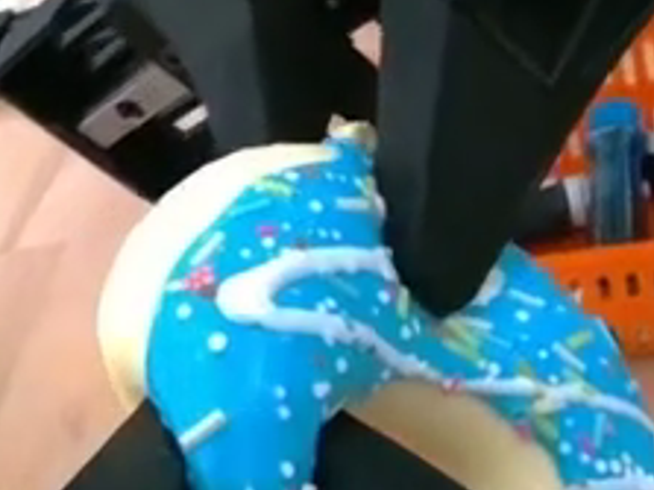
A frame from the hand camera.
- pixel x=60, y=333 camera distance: 40.0 centimetres
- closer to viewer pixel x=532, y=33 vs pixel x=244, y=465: pixel x=244, y=465
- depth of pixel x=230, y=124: 15.1 centimetres
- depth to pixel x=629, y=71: 34.7 centimetres
